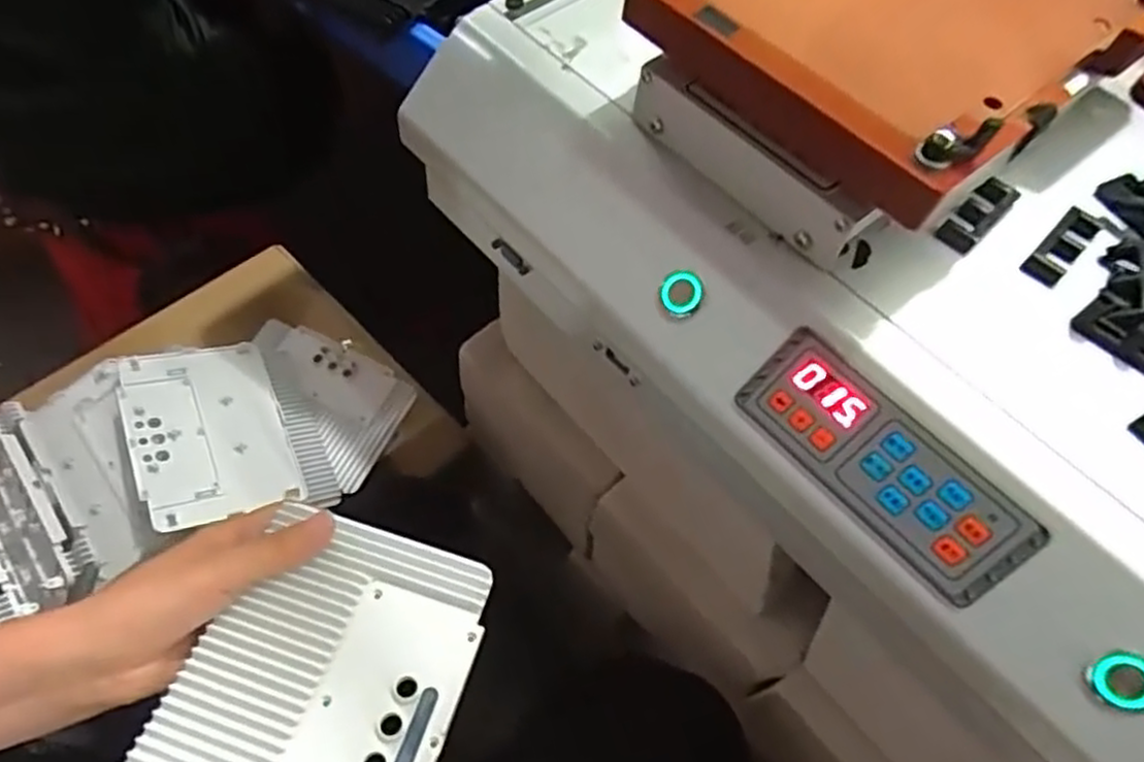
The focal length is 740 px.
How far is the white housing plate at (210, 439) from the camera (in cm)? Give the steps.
Edges: (174, 351), (220, 521)
Real size ≈ 16.3 cm
Size in pixels = √((220 − 174)² + (521 − 351)²) = 176 px
Depth = focal length × real size ÷ size in pixels = 740 × 16.3 ÷ 176 = 68.5 cm
